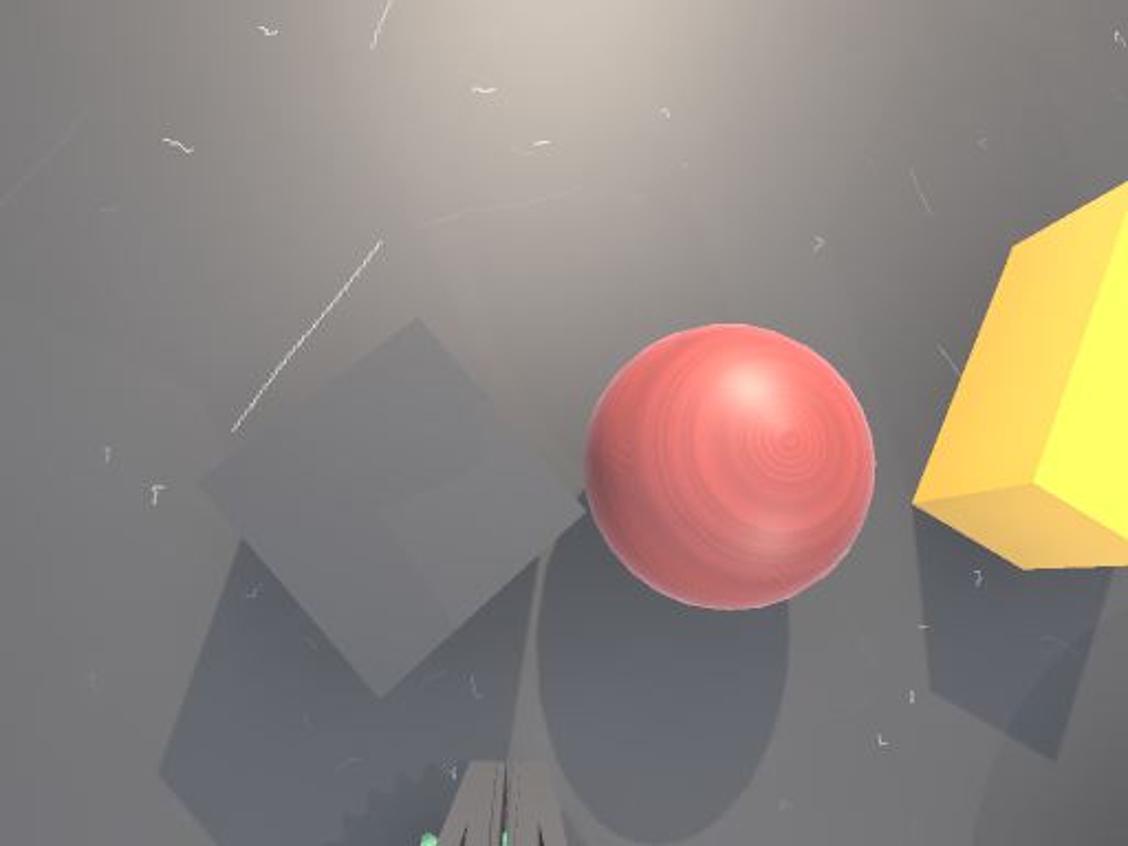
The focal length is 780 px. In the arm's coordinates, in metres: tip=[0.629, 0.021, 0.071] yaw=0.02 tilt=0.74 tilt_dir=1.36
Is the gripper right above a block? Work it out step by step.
Block: at (1045, 404)
Going straight down, the gripper lands at: (486, 732)
Offset right in the image ≈ 0.115 m
Offset up in the image ≈ 0.069 m
Image right, in the arm's axes = (cos(yaw), sin(yaw)) = (cos(0.02), sin(0.02)) = (1.000, 0.020)
Image up, in the arm's axes = (-sin(yaw), cos(yaw)) = (-0.020, 1.000)
Move = offset right · image right + offset up · image up = 0.115 · (1.000, 0.020) + 0.069 · (-0.020, 1.000) = (0.114, 0.071) m
New position = tip + move = (0.629, 0.021) + (0.114, 0.071) = (0.743, 0.092) m
Length of the move = √(0.114² + 0.071²) = 0.134 m
Lined up (within 0.02 m)? 0.134 ≥ 0.02, so no
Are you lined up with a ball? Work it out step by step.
Ball: at (728, 465)
Going straight down, the gripper lands at: (486, 732)
Offset right in the image ≈ 0.034 m
Offset up in the image ≈ 0.049 m
Image right, in the arm's axes = (cos(yaw), sin(yaw)) = (cos(0.02), sin(0.02)) = (1.000, 0.020)
Image up, in the arm's axes = (-sin(yaw), cos(yaw)) = (-0.020, 1.000)
Move = offset right · image right + offset up · image up = 0.034 · (1.000, 0.020) + 0.049 · (-0.020, 1.000) = (0.033, 0.050) m
New position = tip + move = (0.629, 0.021) + (0.033, 0.050) = (0.662, 0.071) m
Length of the move = √(0.033² + 0.050²) = 0.060 m
Lined up (within 0.02 m)? 0.060 ≥ 0.02, so no
